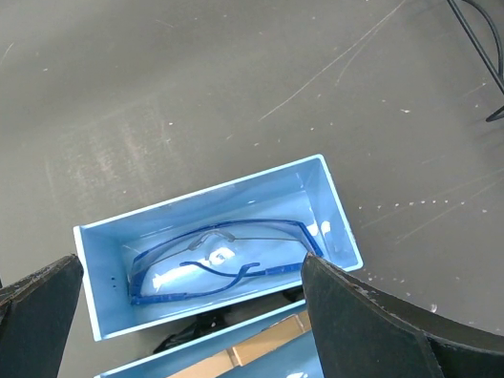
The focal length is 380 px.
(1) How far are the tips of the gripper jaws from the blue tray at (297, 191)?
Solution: Around 169 mm, I'd say.
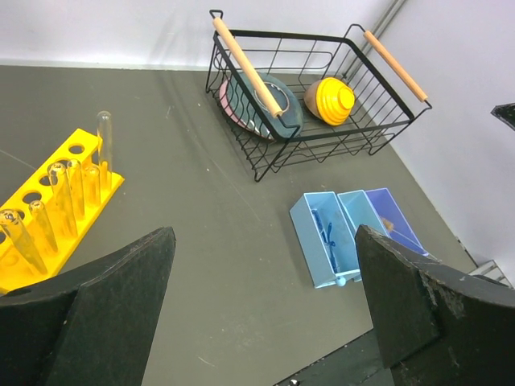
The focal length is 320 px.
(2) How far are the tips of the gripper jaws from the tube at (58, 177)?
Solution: Around 347 mm, I'd say.
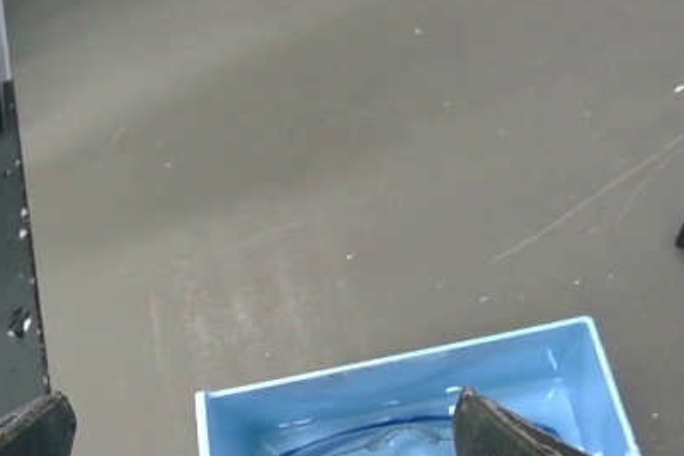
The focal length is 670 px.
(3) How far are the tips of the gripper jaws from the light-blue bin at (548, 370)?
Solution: Around 207 mm, I'd say.
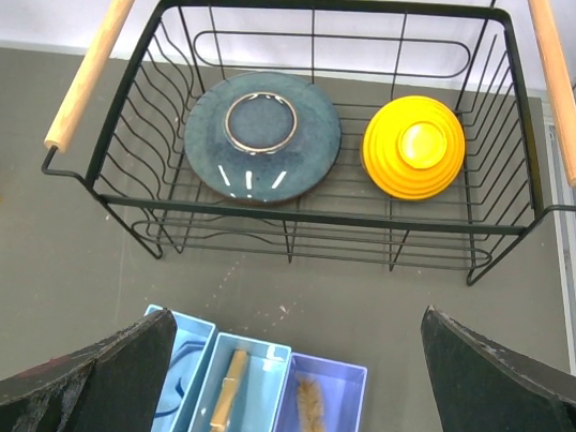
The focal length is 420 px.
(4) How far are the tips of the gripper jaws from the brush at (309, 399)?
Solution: Around 297 mm, I'd say.
